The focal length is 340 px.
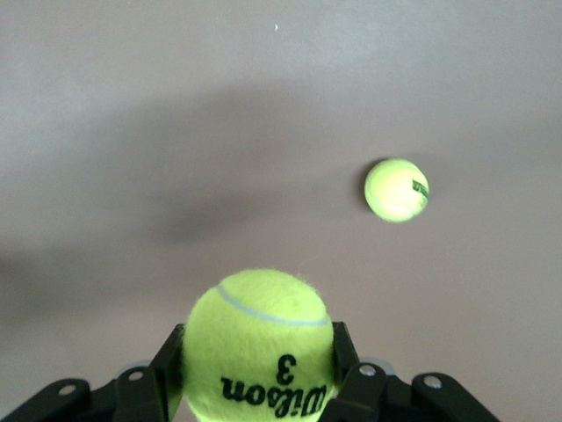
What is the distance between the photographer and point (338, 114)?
1.257ft

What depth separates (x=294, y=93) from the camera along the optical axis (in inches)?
14.78

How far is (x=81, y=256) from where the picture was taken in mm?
458

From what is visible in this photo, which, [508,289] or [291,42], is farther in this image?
[508,289]

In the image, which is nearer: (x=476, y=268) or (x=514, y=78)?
(x=514, y=78)

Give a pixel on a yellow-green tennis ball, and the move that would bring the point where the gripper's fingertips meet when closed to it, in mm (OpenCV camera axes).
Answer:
[259, 347], offset (3, -14, -50)

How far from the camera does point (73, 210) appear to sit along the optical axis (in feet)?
1.419

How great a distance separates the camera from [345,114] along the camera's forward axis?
0.383 m

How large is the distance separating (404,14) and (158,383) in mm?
385

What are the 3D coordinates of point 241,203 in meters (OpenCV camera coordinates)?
(-0.052, -0.011, 0.425)

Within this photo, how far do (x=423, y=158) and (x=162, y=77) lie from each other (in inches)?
12.26

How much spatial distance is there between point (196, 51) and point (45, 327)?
1.504 feet

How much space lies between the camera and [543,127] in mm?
383

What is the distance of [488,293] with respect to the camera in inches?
18.43

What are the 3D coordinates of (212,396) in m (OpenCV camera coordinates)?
(-0.024, 0.062, 0.114)

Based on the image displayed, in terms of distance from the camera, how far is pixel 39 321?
502 mm

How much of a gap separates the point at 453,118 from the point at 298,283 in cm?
33.4
